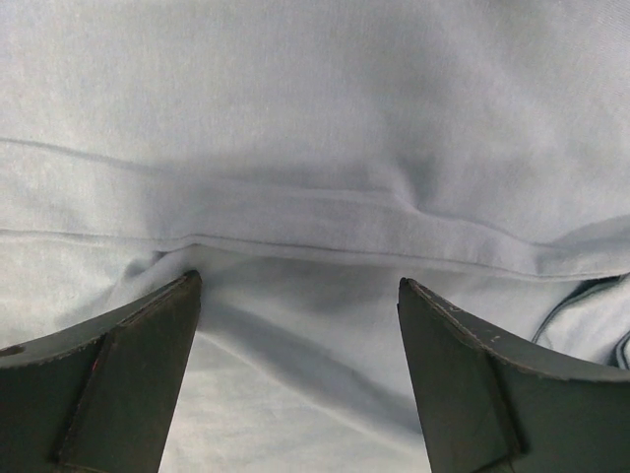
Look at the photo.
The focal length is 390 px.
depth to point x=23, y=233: 5.4 in
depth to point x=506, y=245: 6.3 in
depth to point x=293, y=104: 5.1 in
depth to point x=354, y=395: 7.3 in
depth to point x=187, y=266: 5.9 in
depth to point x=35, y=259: 5.6 in
